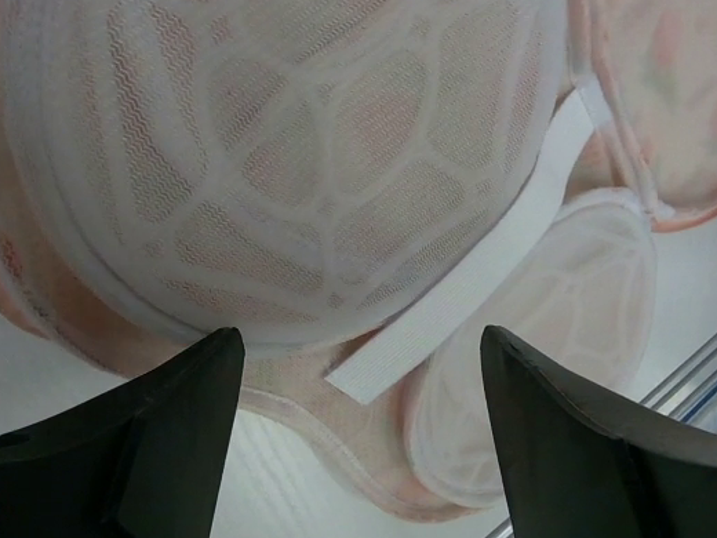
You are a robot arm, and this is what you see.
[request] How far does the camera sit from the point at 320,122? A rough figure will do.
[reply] 6 in
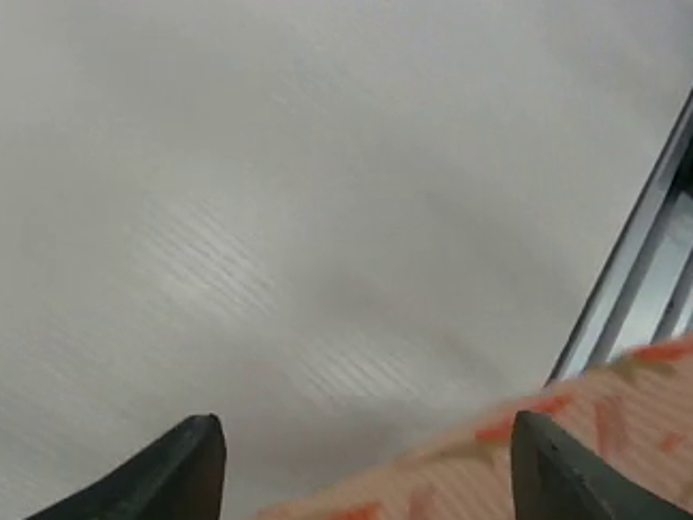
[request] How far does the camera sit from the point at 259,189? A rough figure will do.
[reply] 15 in
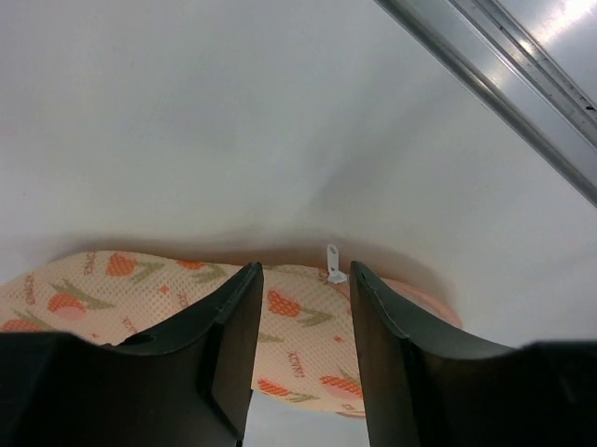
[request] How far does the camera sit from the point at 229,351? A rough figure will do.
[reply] 3 in
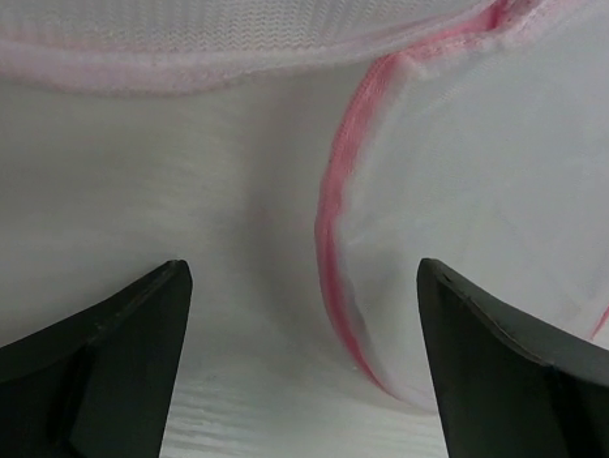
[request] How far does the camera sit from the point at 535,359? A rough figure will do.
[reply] 3 in
